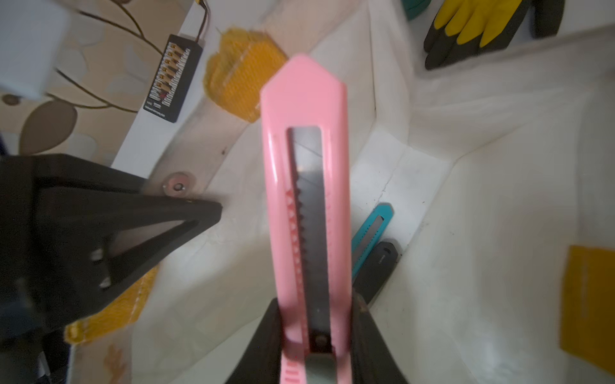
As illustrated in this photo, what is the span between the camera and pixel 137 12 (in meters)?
0.45

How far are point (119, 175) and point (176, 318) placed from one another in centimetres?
11.9

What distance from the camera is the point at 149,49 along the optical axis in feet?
1.59

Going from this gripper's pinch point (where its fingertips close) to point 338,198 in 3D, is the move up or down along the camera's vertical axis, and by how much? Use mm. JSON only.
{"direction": "up", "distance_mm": 48}

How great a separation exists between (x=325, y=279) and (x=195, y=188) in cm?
9.0

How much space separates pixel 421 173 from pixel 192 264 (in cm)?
27.7

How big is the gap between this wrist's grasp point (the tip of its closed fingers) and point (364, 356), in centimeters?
3.3

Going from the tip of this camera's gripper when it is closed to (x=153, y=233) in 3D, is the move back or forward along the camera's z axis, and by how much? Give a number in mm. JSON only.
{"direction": "forward", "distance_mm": 25}

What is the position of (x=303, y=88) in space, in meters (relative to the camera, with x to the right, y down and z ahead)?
(-0.002, -0.030, 0.067)

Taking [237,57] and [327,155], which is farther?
[237,57]

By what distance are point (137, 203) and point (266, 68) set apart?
8.7 centimetres

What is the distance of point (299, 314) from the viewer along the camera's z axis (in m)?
0.08

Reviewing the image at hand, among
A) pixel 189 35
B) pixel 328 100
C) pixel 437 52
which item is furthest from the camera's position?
pixel 189 35

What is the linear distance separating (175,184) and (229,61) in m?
0.07

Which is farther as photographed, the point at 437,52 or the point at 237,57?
the point at 437,52

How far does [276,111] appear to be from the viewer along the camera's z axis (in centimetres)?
6.9

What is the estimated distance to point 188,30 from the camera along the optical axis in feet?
1.32

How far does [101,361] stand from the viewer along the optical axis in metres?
0.13

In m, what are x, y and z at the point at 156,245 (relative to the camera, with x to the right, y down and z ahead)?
(-0.085, 0.029, 0.120)

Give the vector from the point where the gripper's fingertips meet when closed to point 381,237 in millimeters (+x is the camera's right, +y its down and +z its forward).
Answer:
(99, 9, 199)

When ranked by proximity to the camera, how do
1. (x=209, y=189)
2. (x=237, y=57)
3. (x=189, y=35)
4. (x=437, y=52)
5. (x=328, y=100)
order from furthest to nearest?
(x=189, y=35), (x=437, y=52), (x=209, y=189), (x=237, y=57), (x=328, y=100)

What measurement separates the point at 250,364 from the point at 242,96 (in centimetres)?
10.4

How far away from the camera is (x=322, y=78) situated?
2.62 inches

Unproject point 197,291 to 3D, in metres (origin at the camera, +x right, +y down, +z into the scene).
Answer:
(-0.092, 0.078, 0.178)

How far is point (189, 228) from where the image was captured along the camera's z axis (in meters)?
0.13

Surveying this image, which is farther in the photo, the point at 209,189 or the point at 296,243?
the point at 209,189

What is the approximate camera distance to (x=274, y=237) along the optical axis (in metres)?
0.08
